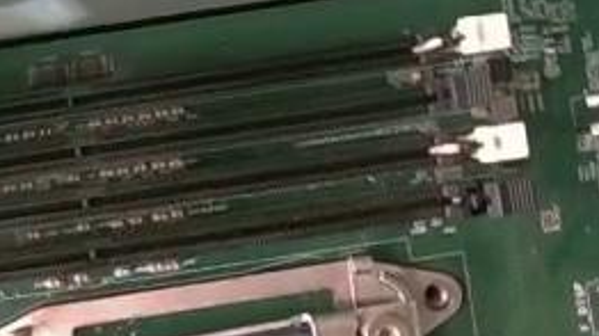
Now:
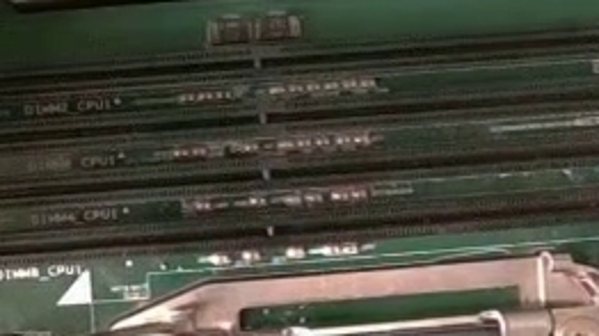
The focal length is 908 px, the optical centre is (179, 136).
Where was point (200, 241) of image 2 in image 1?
[31, 268]
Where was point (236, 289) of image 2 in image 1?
[69, 310]
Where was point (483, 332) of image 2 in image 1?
[299, 334]
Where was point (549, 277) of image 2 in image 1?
[356, 279]
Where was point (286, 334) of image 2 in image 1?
out of view
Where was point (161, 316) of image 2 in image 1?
out of view
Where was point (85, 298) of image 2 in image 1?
out of view
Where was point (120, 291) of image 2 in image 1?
out of view
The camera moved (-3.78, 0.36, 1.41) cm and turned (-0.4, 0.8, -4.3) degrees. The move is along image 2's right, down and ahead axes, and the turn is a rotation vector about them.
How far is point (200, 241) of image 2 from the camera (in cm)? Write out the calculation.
In image 1: (31, 268)
Lens distortion: small
With the camera's turn undone = (31, 268) rotated by (0.4, -0.8, 4.3) degrees = (9, 250)
Parallax in x = 9 - 200 = -191 px
Pixels from centre = 9 - 179 = -170 px
Depth = (focal length * move right - pixels from centre * move ahead) / parallax = (908 * (-3.78) - (-170) * 1.41) / (-191) = (-3432.24 - (-239.7)) / (-191) = -3192.54 / (-191) = 16.7 cm
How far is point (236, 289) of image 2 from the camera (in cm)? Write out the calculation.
In image 1: (69, 310)
Lens distortion: small
With the camera's turn undone = (69, 310) rotated by (0.4, -0.8, 4.3) degrees = (44, 295)
Parallax in x = 44 - 236 = -192 px
Pixels from centre = 44 - 179 = -135 px
Depth = (focal length * move right - pixels from centre * move ahead) / parallax = (908 * (-3.78) - (-135) * 1.41) / (-192) = (-3432.24 - (-190.35)) / (-192) = -3241.89 / (-192) = 16.9 cm
